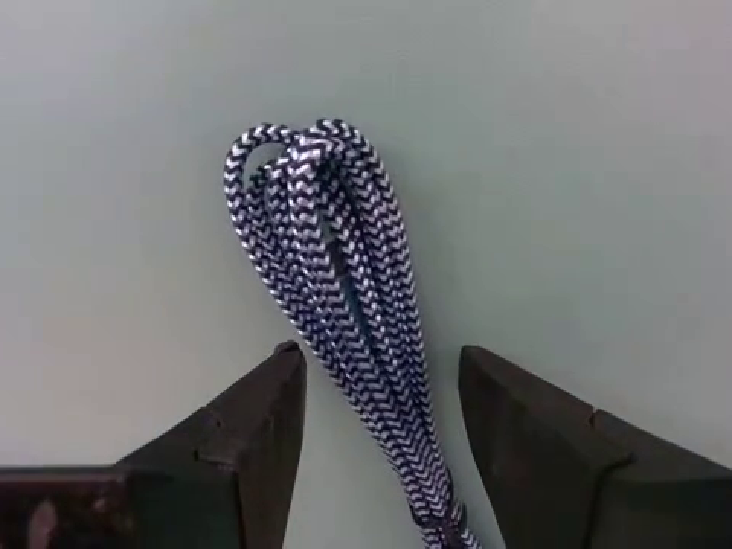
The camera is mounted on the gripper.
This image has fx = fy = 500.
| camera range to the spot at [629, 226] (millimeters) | 97 |
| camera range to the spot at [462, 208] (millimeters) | 99 |
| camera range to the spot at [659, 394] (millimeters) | 112 |
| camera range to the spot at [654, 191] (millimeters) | 94 |
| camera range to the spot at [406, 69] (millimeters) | 89 |
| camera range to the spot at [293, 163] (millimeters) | 90 |
